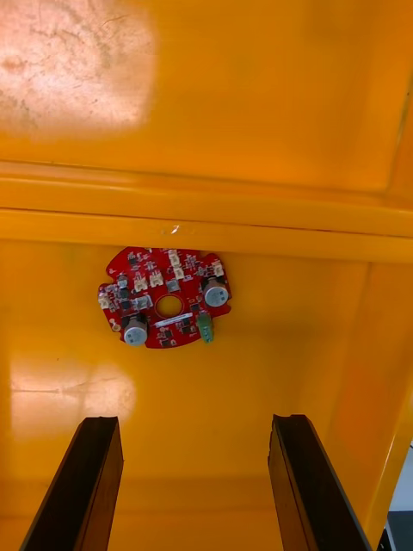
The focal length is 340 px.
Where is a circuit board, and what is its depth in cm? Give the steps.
Location: (137, 287)
Edge pixels: (98, 295), (226, 301)
Apparent size = √((226 − 98)² + (301 − 295)²) = 128 px
Real size ≈ 8.8 cm
Depth = focal length × real size ÷ apparent size = 340 × 8.8 ÷ 128 = 23.4 cm
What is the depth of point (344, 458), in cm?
28.4
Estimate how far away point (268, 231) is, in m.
0.178
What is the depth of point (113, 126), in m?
0.215
